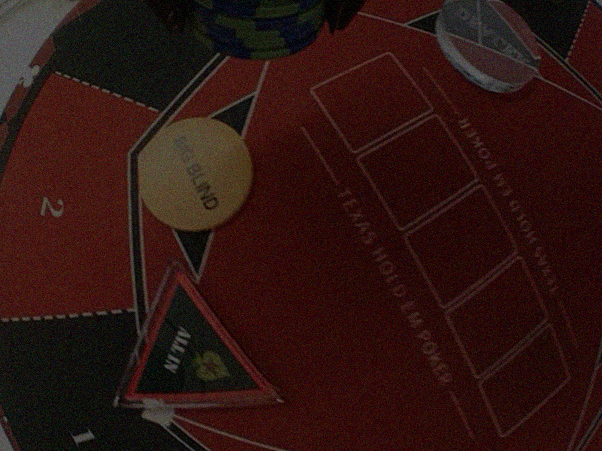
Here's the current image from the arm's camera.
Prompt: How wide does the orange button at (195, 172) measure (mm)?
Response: 49

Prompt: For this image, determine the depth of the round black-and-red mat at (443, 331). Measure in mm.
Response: 124

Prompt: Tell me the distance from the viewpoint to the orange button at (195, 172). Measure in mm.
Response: 143

